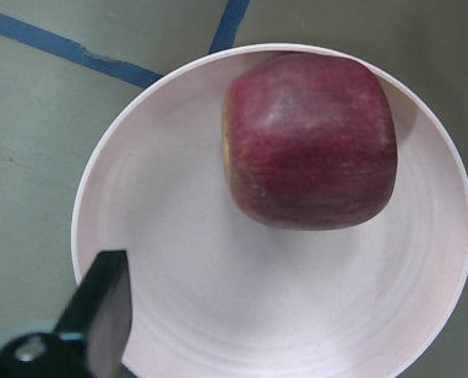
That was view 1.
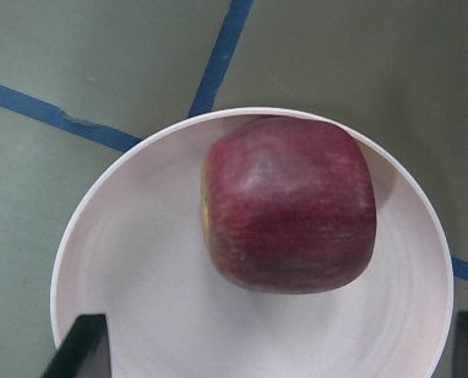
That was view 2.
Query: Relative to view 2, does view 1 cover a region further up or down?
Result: down
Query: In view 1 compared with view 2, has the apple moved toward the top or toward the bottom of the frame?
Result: toward the top
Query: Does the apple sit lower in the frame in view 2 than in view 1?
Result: yes
